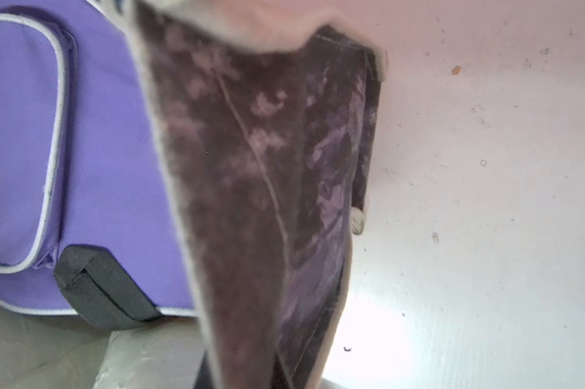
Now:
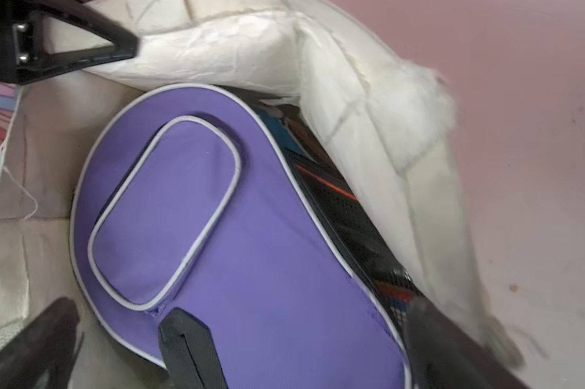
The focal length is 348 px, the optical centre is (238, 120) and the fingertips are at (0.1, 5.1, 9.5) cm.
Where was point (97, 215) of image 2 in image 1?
out of view
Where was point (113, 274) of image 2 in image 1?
out of view
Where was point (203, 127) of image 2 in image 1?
[2, 22]
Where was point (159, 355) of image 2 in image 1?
[67, 304]
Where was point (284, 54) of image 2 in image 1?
out of view
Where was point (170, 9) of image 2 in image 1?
out of view
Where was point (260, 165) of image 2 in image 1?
[88, 36]
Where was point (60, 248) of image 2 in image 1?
out of view
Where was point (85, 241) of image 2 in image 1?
out of view
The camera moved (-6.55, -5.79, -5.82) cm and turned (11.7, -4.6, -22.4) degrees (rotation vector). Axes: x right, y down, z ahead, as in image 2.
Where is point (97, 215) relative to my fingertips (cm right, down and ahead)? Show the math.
Match in image 1: out of view, so can't triangulate
Depth by eye ~ 29.1 cm
Right of the camera ~ -11.8 cm
Down from the camera ~ 7.4 cm
Offset = (right, down, depth) - fingertips = (-11.8, 7.4, 29.1) - (0.1, 5.1, 9.5) = (-11.9, 2.3, 19.6) cm
Between the fingers? no
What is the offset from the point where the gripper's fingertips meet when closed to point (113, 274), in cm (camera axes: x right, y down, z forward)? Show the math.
Match in image 1: out of view, so can't triangulate
Depth by eye ~ 27.5 cm
Right of the camera ~ -9.9 cm
Down from the camera ~ 11.4 cm
Offset = (right, down, depth) - fingertips = (-9.9, 11.4, 27.5) - (0.1, 5.1, 9.5) = (-10.0, 6.3, 18.0) cm
Between the fingers? no
